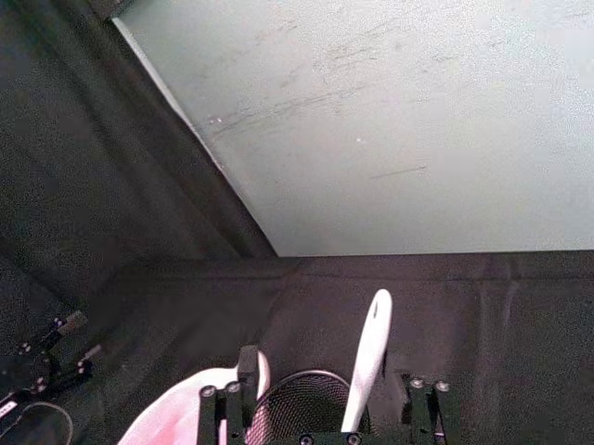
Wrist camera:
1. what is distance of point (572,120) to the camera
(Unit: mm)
557 millimeters.
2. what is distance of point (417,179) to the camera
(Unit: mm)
748 millimeters.
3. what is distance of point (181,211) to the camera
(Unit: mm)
1000 millimeters.
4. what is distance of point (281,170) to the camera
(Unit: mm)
905 millimeters.
